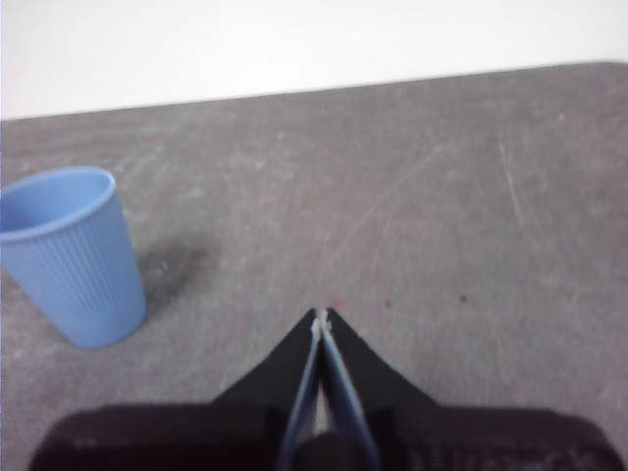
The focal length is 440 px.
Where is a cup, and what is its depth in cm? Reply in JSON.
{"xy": [69, 254], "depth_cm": 25.7}
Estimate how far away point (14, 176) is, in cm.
57.0
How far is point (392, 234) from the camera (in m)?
0.38
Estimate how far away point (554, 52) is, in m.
0.69
